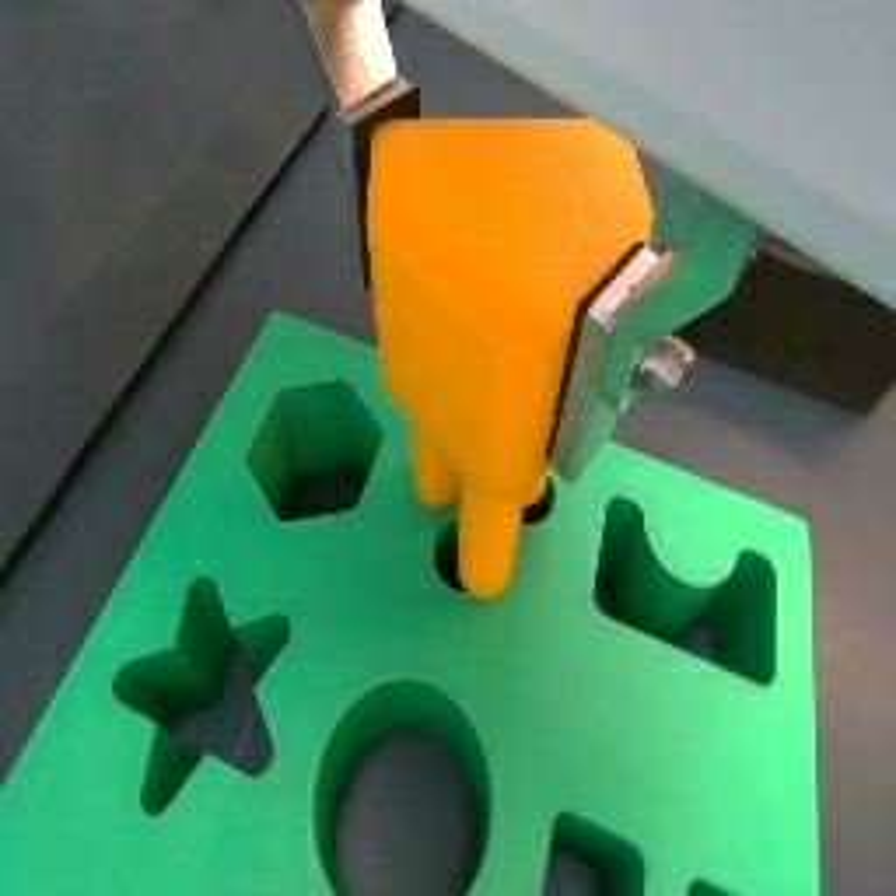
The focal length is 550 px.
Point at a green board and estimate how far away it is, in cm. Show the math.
Pixel: (579, 708)
Edges: (110, 605), (810, 605)
Span in pixels = 810 - 110 = 700 px
Actual span ≈ 24.4 cm
Depth = focal length × actual span / span in pixels = 550 × 24.4 / 700 = 19.2 cm
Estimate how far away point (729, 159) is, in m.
0.062
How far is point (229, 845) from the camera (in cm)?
15.6
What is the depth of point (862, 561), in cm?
25.6
